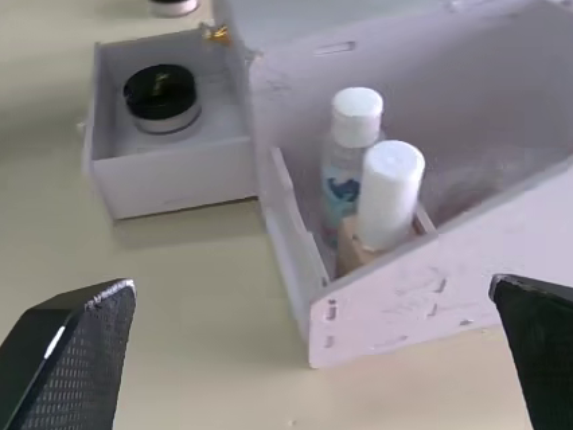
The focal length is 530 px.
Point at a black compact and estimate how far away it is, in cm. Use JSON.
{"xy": [160, 94], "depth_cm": 37.1}
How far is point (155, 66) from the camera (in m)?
0.39
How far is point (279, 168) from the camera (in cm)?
29.2
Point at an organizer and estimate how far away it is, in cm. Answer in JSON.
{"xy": [537, 188], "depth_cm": 20.6}
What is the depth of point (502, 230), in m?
0.22
